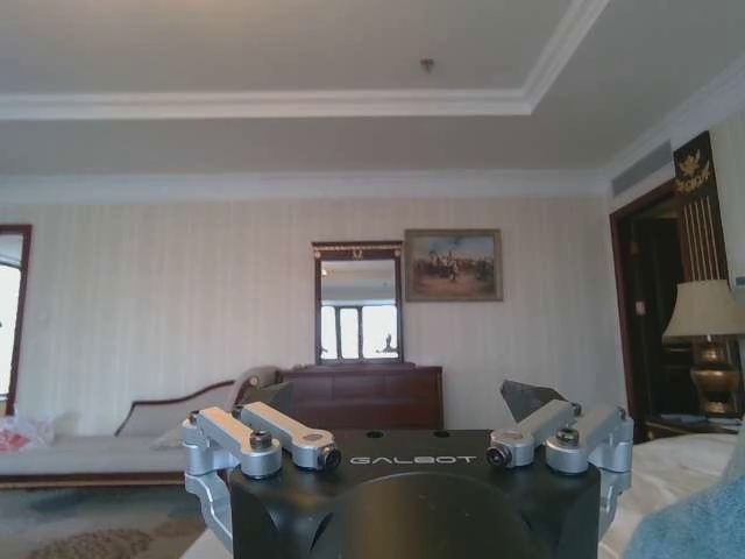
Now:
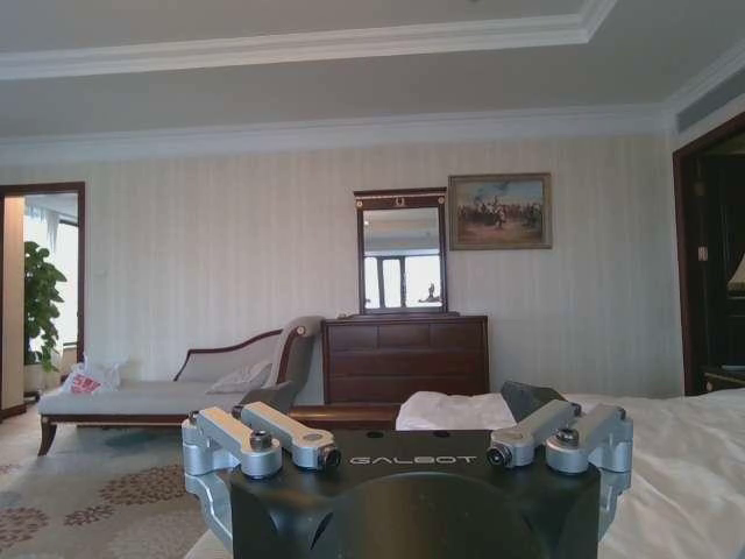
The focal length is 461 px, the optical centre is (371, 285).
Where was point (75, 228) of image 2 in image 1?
[17, 271]
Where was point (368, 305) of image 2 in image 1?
[324, 355]
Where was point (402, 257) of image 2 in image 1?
[359, 307]
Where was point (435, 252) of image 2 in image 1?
[392, 302]
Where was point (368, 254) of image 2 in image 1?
[325, 304]
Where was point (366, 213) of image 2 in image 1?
[324, 263]
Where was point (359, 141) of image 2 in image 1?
[318, 194]
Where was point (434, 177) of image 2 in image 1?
[391, 230]
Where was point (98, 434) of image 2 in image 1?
[21, 498]
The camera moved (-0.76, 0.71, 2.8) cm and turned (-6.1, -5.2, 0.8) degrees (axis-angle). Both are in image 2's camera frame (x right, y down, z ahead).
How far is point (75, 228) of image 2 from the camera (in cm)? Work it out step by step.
In image 1: (17, 271)
Lens distortion: small
Without the rotation = (17, 271) rotated by (6.1, 5.2, -0.8) degrees = (76, 228)
Disparity in x = 76 − 75 = 1 px, too small to triangulate
Depth by eye ≈ 382.9 cm
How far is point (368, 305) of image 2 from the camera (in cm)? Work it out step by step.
In image 1: (324, 355)
Lens distortion: small
Without the rotation = (324, 355) rotated by (6.1, 5.2, -0.8) degrees = (367, 305)
Disparity in x = 367 − 368 = -1 px, too small to triangulate
Depth by eye ≈ 354.4 cm
